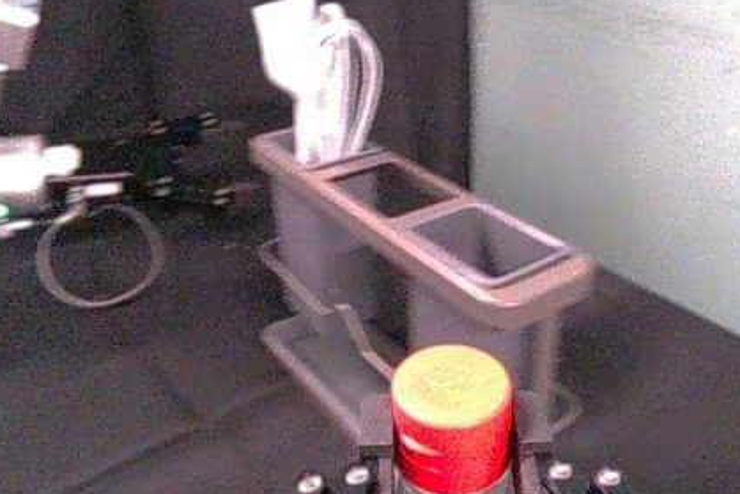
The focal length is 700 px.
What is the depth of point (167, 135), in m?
0.559
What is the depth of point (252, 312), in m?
0.543
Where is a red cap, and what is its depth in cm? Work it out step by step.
Pixel: (450, 392)
Endpoints: (393, 420), (512, 420)
Apparent size = 512 - 393 = 119 px
Real size: about 2.4 cm
Distance = focal length * real size / apparent size = 700 * 2.4 / 119 = 14.1 cm
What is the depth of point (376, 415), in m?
0.149
